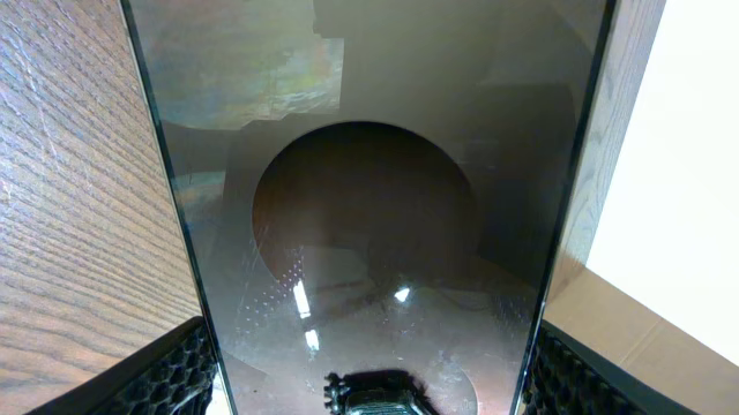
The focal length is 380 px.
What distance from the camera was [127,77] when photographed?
0.13 meters

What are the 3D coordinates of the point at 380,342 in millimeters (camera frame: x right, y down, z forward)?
(2, 31, 86)

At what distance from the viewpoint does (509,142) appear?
67 millimetres

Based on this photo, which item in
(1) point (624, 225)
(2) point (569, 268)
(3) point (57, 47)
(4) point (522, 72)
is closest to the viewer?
(4) point (522, 72)

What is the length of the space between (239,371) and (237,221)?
0.04 m

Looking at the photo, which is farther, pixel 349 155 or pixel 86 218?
pixel 86 218

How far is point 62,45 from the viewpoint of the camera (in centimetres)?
11.5

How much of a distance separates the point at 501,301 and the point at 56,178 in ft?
0.51

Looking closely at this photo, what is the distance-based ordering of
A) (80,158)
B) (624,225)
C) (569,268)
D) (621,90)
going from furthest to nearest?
(569,268), (624,225), (621,90), (80,158)

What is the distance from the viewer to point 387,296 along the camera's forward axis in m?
0.08

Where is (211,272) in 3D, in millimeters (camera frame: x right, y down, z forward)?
(-35, 14, 80)

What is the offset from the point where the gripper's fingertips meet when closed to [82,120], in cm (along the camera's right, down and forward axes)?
(-10.0, -6.4, 3.4)

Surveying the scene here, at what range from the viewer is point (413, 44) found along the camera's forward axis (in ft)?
0.20

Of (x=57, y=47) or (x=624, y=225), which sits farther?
(x=624, y=225)

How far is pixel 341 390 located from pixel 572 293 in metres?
0.92

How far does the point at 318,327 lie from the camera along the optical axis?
85mm

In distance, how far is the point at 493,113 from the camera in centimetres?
6.5

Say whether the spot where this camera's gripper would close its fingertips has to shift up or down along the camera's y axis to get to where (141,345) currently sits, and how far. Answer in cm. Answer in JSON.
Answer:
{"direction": "down", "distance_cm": 4.1}

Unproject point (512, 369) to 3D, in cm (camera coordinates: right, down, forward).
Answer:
(3.3, 3.8, 8.8)

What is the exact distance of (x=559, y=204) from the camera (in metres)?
0.07

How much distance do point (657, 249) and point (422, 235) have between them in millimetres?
749

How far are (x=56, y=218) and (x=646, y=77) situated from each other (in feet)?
1.82

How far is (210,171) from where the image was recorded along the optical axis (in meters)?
0.07

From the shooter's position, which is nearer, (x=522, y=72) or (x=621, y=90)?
(x=522, y=72)

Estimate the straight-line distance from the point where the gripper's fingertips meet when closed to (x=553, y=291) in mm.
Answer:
857

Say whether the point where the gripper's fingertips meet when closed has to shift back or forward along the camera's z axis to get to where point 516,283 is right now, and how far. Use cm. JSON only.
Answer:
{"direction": "back", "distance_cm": 1.7}

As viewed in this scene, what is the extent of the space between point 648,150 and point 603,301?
45.6 cm
